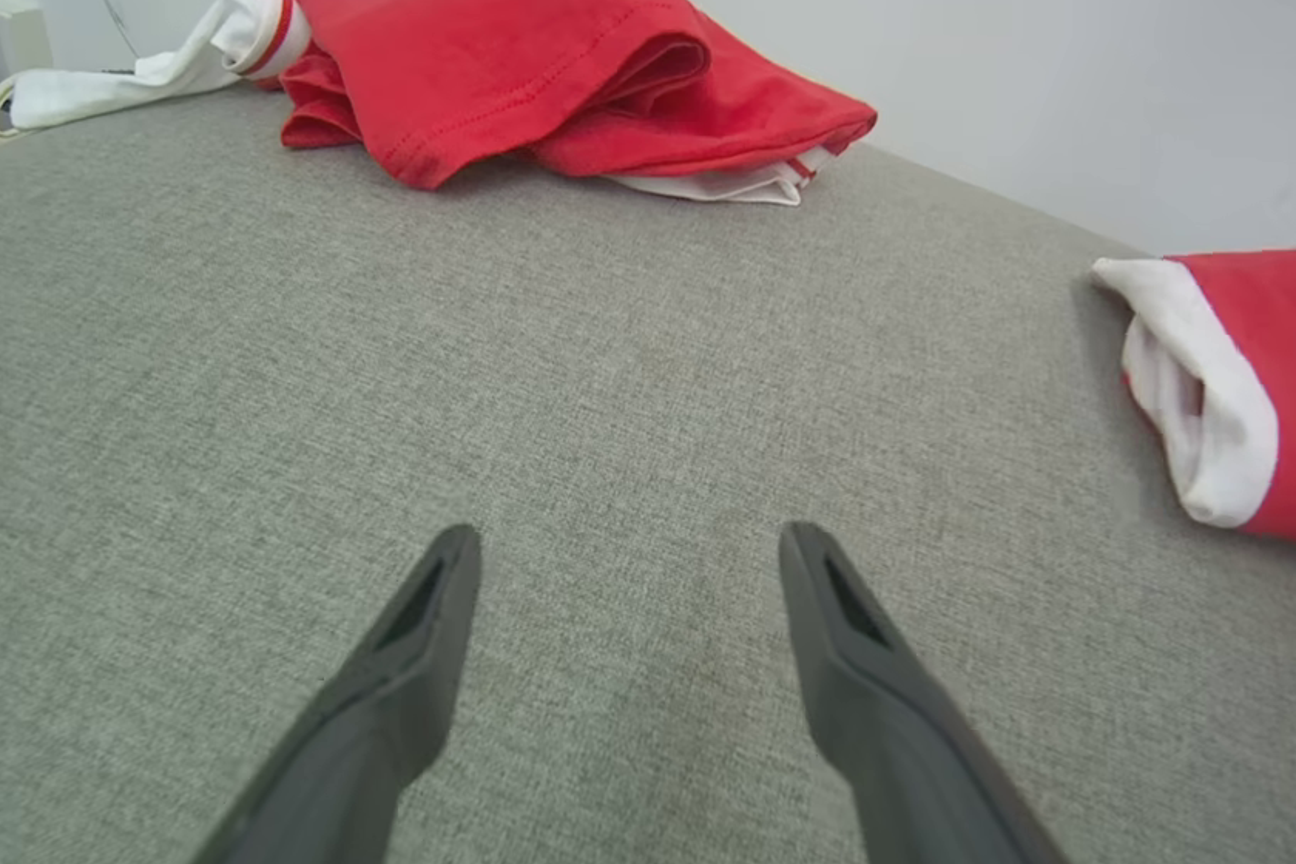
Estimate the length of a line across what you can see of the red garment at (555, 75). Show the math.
Actual span ≈ 18.8 cm
Endpoints: (298, 63), (827, 88)
Apparent span = sqrt((827 - 298)^2 + (88 - 63)^2) = 530 px
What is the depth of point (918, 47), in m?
0.513
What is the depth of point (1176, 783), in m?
0.155
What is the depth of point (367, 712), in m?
0.073
